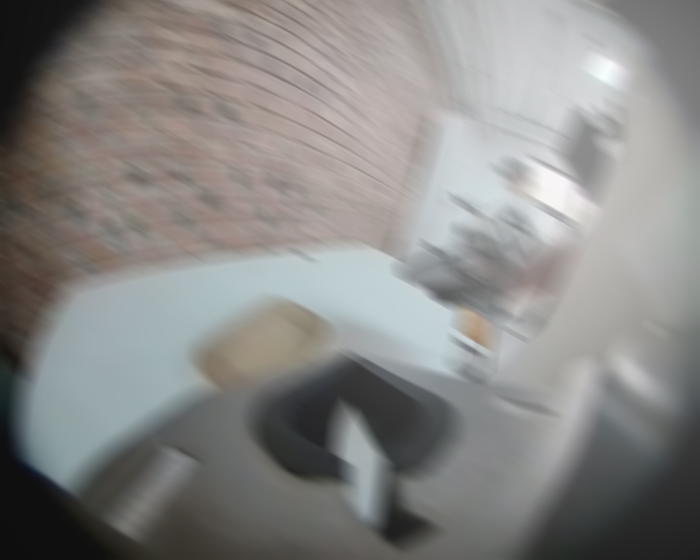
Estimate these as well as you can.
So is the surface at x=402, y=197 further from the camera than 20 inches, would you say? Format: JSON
{"value": true}
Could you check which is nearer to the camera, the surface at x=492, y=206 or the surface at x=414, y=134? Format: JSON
{"value": "surface at x=414, y=134"}
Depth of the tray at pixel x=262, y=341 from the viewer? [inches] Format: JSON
{"value_in": 8.8}
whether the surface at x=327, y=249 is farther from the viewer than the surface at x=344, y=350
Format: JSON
{"value": true}
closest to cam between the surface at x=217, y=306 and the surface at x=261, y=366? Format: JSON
{"value": "surface at x=261, y=366"}
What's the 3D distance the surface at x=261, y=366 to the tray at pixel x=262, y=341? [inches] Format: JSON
{"value_in": 1.6}
